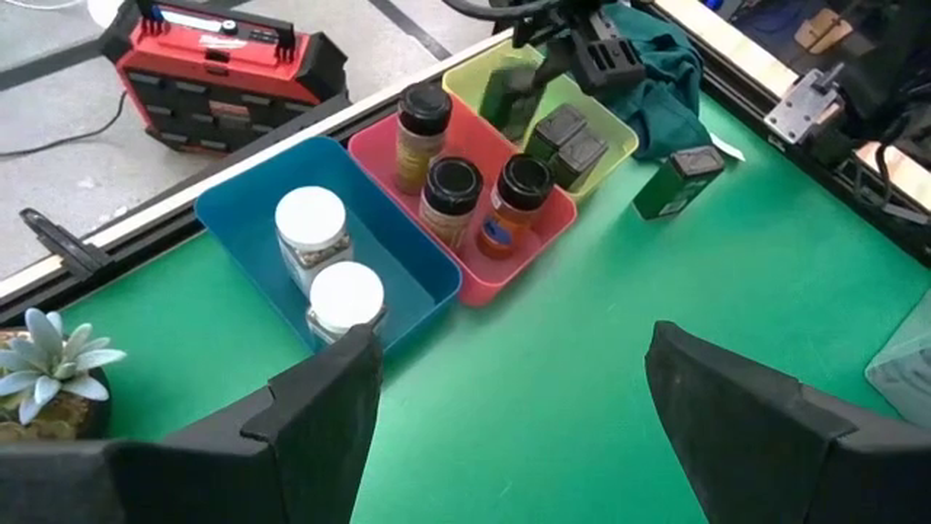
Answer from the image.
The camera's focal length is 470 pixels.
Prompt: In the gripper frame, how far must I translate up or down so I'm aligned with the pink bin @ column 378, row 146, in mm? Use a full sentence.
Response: In gripper coordinates, the vertical delta from the gripper's pointing axis to the pink bin @ column 378, row 146 is 10 mm up.

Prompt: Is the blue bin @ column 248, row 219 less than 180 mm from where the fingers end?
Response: no

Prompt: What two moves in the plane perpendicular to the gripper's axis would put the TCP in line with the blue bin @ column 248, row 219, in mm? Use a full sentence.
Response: The in-plane displacement from the gripper axis to the blue bin @ column 248, row 219 amounts to 208 mm to the left and 47 mm down.

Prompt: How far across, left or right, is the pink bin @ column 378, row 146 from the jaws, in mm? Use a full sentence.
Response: The lateral move that lines the hand up with the pink bin @ column 378, row 146 is 98 mm to the left.

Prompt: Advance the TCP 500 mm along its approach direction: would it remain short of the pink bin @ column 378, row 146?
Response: no

